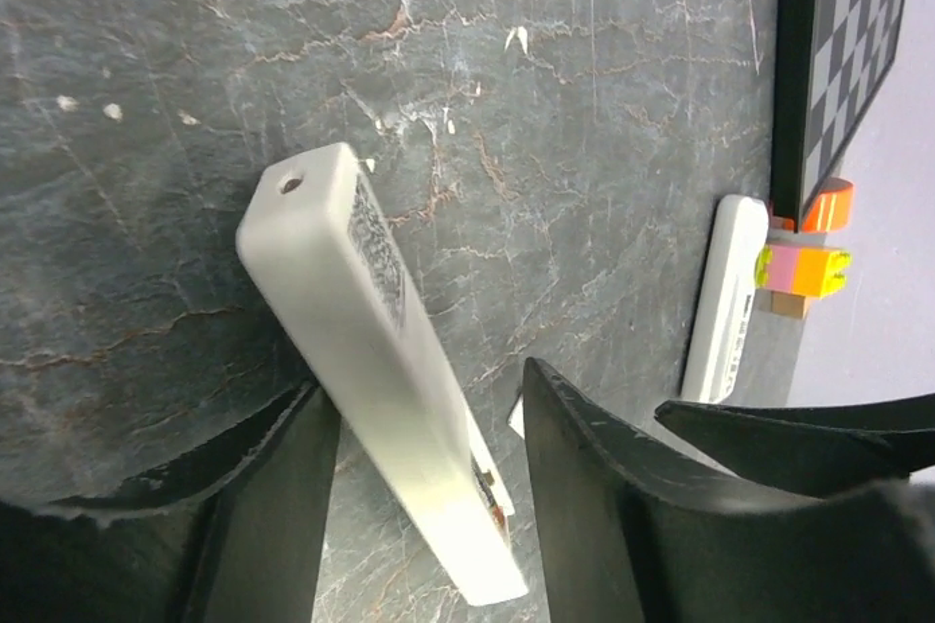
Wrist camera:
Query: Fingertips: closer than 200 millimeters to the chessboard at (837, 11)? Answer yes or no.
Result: no
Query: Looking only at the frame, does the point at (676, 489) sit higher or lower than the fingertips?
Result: lower
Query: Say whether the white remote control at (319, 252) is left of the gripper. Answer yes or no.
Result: yes
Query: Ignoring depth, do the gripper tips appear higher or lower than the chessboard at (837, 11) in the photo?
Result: lower
